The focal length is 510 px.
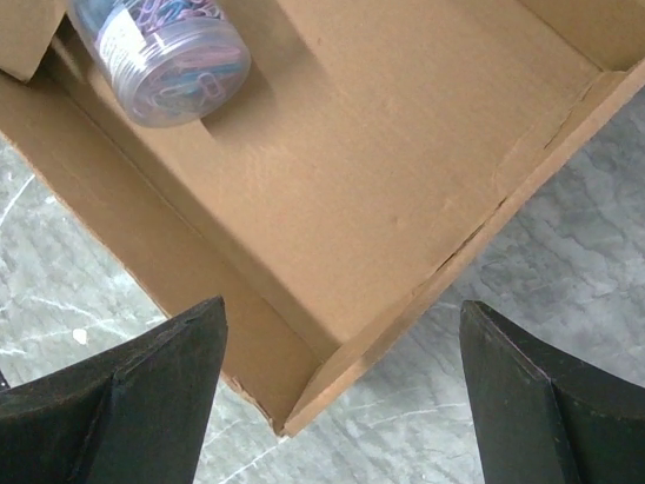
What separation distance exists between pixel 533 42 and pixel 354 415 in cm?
18.8

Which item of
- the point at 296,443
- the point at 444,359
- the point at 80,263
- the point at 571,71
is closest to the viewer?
the point at 571,71

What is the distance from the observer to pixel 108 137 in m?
0.283

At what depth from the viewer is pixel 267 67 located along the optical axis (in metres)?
0.245

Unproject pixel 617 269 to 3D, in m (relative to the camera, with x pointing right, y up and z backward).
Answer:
(0.122, -0.011, -0.201)

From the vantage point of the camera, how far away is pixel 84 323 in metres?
0.309

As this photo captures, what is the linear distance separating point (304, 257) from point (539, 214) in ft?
0.359

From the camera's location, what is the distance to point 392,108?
22.6cm

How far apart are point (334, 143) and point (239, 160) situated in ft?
0.165

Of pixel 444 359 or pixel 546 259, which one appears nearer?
pixel 546 259

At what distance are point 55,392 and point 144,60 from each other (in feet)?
0.507

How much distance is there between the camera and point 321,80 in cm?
23.6

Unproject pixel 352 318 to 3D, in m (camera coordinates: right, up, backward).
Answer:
(0.015, -0.037, -0.244)

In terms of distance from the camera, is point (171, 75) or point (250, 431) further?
point (250, 431)

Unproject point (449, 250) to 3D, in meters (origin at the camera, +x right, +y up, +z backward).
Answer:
(0.057, -0.004, -0.224)

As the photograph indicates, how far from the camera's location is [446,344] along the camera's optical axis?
0.231 meters

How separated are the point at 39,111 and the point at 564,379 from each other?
270mm

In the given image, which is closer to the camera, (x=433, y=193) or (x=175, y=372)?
(x=175, y=372)

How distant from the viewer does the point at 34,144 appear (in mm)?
240

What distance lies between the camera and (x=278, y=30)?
24.1cm

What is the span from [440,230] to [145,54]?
14.0 cm

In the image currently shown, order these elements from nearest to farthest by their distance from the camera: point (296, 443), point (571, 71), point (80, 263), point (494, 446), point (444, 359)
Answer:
1. point (494, 446)
2. point (571, 71)
3. point (444, 359)
4. point (296, 443)
5. point (80, 263)

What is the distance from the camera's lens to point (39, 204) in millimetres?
311
